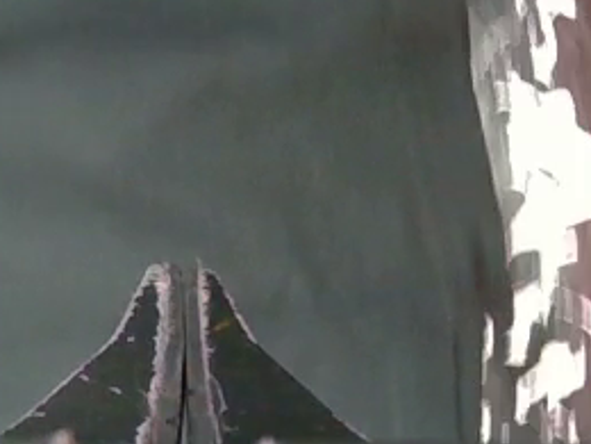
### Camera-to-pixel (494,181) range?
About 25.2 centimetres.

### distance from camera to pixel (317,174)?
About 25.3 centimetres.

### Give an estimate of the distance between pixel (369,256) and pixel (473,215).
About 3.1 centimetres.

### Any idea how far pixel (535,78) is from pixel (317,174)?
About 6.4 centimetres.

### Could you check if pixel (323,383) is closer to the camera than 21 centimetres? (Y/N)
N.

